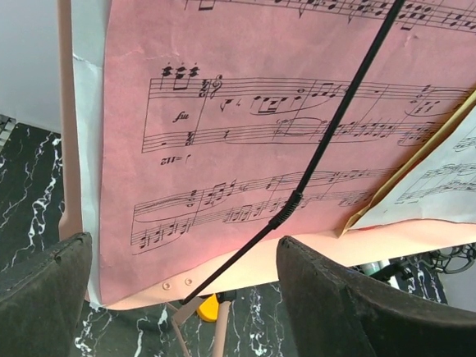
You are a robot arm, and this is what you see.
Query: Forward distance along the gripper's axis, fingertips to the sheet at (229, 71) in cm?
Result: 2.7 cm
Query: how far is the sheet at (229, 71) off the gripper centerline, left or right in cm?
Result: right: 1.6 cm
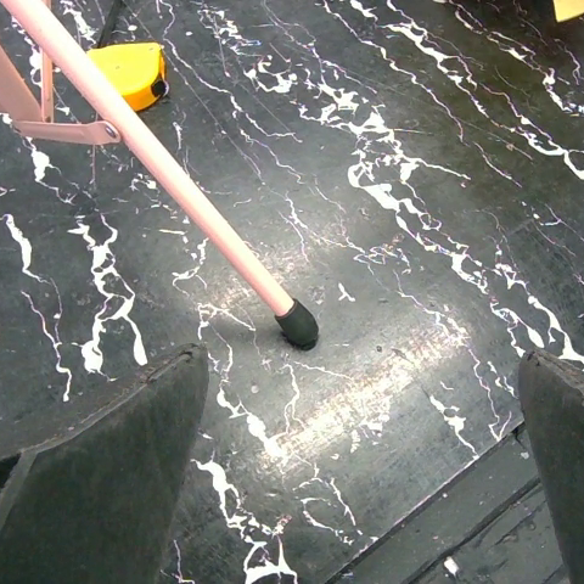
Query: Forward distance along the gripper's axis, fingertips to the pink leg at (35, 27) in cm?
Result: 14.3 cm
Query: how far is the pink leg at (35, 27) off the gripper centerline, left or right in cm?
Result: left: 13.6 cm
